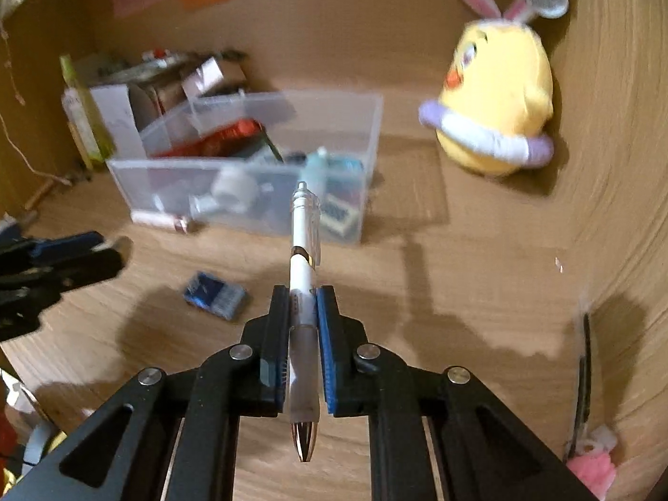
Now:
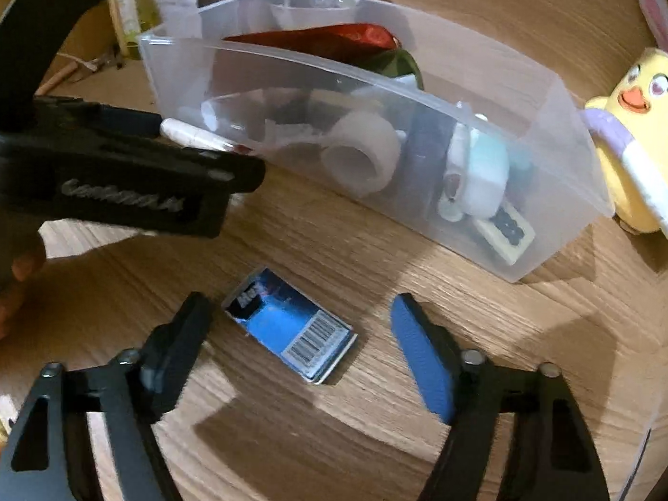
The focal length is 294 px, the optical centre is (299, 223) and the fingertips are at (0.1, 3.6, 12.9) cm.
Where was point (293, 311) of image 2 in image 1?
[216, 289]
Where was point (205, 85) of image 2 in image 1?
[150, 185]
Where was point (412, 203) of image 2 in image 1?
[272, 219]
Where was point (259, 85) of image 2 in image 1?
[180, 178]
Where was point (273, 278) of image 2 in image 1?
[204, 277]
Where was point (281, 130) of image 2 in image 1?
[199, 201]
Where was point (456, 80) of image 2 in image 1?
[325, 129]
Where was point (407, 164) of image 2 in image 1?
[268, 202]
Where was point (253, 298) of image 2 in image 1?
[196, 288]
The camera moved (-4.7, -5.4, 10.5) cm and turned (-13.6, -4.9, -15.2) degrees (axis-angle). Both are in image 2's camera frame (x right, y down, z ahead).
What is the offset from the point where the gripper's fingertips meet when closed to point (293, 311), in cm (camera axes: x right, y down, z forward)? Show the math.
Same point in image 1: (216, 289)
Lens distortion: small
With the camera's turn undone = (216, 289) rotated by (13.6, 4.9, 15.2) degrees = (239, 198)
Parallax in y = 198 - 311 = -113 px
Pixels from centre = 198 - 223 = -25 px
Depth = (focal length · move down - pixels from centre · move ahead) / parallax = (294 · (-5.4) - (-25) · 10.5) / (-113) = (-1587.6 - (-262.5)) / (-113) = -1325.1 / (-113) = 11.7 cm
Right of the camera = (x - centre x) · depth / focal length = (293 - 299) · 11.7 / 294 = -0.2 cm
Down from the camera = (y - centre y) · depth / focal length = (311 - 223) · 11.7 / 294 = 3.5 cm
From the fingertips = (right, down, depth) - fingertips = (-0.2, 3.5, 11.7) - (0.1, 3.6, 12.9) = (-0.3, -0.1, -1.2) cm
Would the fingertips close on that exact spot? yes
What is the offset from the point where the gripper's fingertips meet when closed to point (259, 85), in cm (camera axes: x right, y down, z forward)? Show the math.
Same point in image 1: (180, 178)
Lens distortion: too large to triangulate
Estimated depth ≈ 12.5 cm
Right of the camera ≈ -1.9 cm
Down from the camera ≈ -6.4 cm
From the fingertips = (right, down, depth) - fingertips = (-1.9, -6.4, 12.5) - (0.1, 3.6, 12.9) = (-2.0, -10.0, -0.4) cm
Would the fingertips close on that exact spot? no
